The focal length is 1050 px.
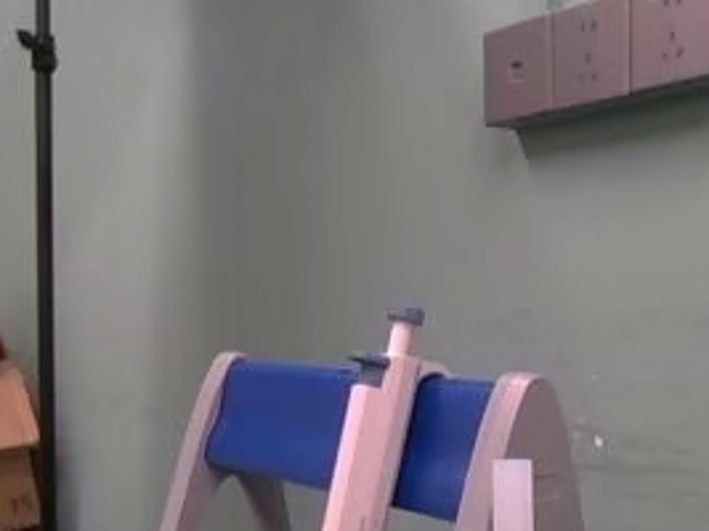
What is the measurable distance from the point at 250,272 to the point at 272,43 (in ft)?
0.938

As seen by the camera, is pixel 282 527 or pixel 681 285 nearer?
pixel 282 527

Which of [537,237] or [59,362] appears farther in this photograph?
[59,362]

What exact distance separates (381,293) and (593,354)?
314mm

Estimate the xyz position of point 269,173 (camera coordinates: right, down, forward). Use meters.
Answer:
(-0.104, -0.112, 1.360)

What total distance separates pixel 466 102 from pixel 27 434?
1.159 m

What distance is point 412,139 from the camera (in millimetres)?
1129

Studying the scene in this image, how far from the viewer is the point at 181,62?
1.567 meters

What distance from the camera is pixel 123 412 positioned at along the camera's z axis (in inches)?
67.12

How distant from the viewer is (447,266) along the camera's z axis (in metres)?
1.075

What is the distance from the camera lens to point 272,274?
134.8 cm

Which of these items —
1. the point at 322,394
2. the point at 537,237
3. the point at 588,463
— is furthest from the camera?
the point at 537,237

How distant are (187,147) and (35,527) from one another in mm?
818

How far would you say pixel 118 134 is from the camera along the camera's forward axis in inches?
68.32

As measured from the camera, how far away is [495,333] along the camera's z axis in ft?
3.318

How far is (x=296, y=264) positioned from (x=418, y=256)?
23.4cm

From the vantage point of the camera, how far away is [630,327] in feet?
2.880

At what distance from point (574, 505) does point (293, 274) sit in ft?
2.802

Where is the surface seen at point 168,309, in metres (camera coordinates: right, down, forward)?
(-0.272, 0.068, 1.586)

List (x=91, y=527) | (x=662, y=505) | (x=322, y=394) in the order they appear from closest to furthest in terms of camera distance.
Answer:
(x=322, y=394) < (x=662, y=505) < (x=91, y=527)

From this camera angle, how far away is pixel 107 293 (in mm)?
1767

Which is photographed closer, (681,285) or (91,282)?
(681,285)

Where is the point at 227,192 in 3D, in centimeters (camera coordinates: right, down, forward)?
(-16.8, -9.4, 145.0)
